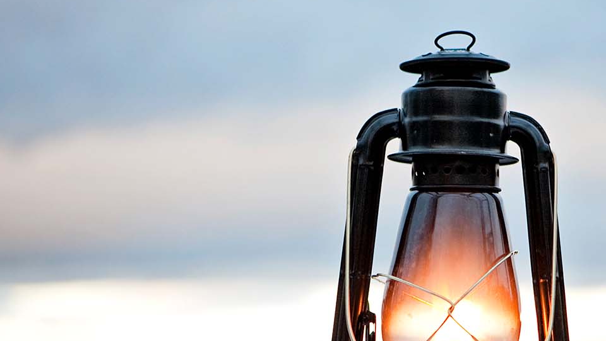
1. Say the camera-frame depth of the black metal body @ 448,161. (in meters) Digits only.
1.258
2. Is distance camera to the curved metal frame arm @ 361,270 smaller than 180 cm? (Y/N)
Y
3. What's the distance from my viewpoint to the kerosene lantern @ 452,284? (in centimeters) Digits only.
125.0
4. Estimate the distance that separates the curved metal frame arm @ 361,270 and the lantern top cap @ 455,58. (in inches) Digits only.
6.3
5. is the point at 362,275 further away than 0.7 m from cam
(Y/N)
Y
